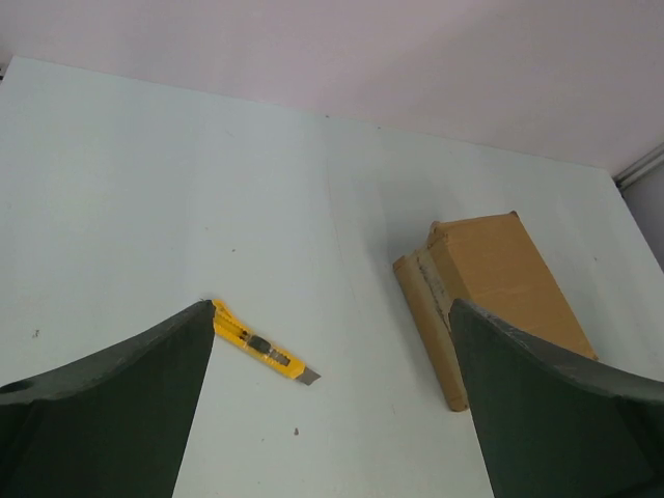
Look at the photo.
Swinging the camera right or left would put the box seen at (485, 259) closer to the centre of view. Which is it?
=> Right
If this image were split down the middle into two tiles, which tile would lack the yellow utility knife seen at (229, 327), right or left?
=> Right
